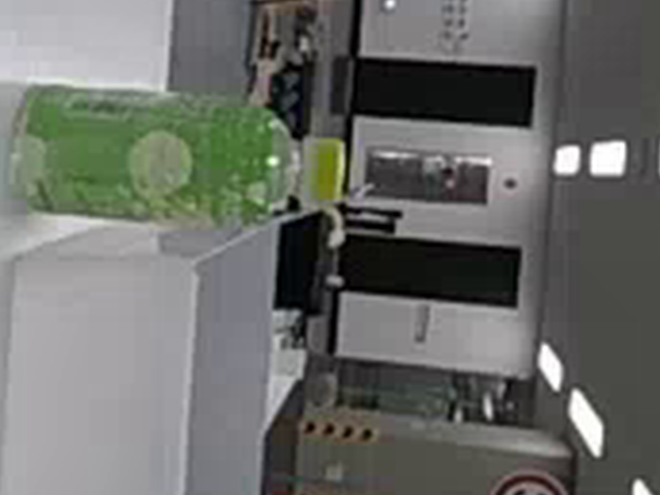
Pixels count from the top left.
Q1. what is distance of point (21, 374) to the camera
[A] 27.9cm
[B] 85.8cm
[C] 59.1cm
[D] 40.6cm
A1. D

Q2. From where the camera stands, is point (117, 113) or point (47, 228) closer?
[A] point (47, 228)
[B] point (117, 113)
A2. B

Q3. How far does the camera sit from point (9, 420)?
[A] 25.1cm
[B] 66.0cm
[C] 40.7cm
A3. C

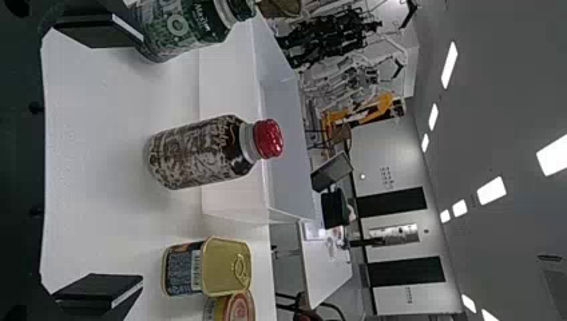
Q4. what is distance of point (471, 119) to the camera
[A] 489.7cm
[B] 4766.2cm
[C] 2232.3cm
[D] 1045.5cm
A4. A

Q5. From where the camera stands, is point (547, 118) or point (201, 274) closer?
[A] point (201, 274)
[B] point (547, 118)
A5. A

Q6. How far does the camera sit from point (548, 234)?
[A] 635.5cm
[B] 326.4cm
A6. B

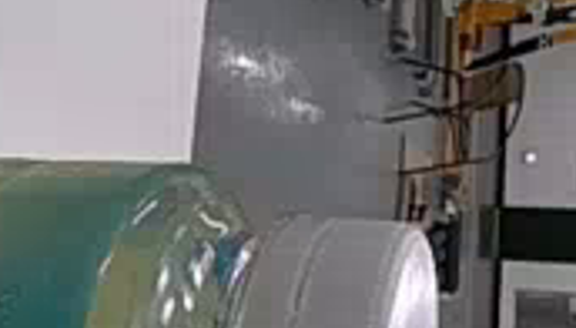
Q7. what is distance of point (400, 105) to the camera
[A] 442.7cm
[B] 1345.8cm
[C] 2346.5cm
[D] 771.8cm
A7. A

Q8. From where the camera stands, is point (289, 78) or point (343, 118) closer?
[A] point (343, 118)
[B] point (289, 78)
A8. B

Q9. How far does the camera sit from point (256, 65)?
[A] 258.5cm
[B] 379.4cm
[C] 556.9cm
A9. A

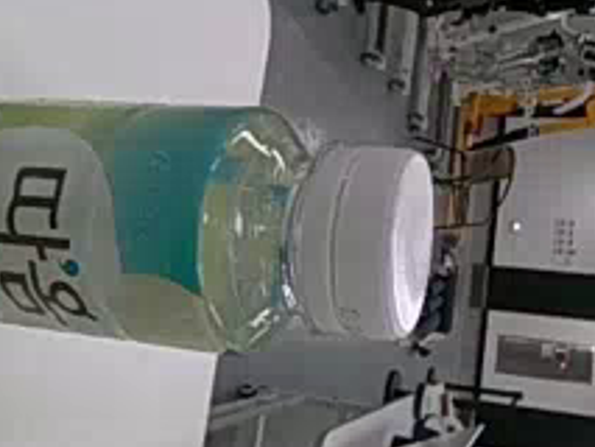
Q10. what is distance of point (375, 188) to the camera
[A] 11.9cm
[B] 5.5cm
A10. A

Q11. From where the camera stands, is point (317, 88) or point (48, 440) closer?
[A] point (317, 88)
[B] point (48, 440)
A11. B

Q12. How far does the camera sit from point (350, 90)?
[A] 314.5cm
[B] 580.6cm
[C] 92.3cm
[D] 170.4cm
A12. A

